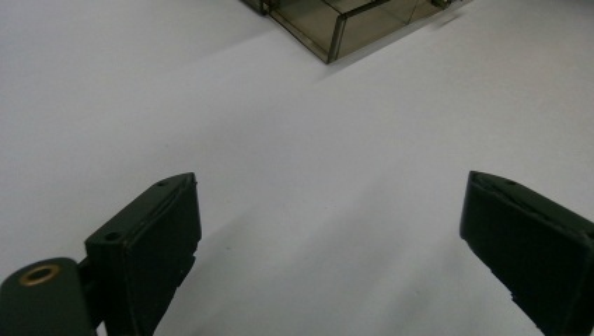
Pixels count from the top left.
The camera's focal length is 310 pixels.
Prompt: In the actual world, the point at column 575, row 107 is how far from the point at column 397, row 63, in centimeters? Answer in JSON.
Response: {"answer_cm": 10.8}

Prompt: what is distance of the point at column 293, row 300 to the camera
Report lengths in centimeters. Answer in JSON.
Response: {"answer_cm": 10.7}

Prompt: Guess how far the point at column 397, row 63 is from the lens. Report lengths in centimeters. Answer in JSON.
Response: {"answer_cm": 19.0}

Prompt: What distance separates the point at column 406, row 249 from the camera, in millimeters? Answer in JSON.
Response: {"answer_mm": 121}

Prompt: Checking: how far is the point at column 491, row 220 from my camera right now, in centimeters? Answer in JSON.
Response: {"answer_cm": 7.4}

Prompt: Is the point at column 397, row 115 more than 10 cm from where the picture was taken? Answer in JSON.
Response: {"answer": true}

